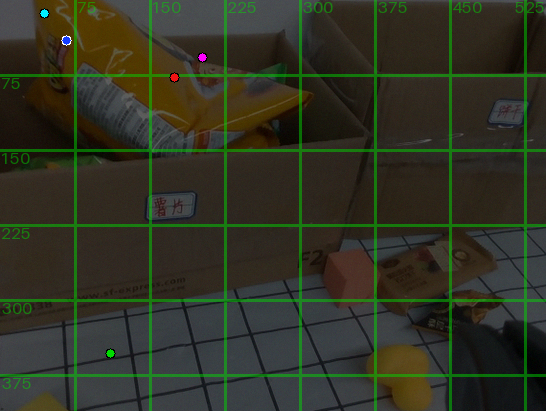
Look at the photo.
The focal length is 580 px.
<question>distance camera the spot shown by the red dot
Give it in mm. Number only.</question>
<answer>400</answer>
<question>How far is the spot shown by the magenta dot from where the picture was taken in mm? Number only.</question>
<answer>601</answer>
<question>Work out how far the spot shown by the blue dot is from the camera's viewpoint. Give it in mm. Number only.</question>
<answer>379</answer>
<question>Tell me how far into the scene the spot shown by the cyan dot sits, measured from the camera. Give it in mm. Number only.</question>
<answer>377</answer>
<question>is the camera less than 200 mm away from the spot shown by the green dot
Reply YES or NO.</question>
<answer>NO</answer>
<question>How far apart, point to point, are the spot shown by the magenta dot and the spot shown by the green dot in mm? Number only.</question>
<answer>311</answer>
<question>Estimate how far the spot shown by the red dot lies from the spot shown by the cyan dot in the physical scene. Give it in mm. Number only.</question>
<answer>90</answer>
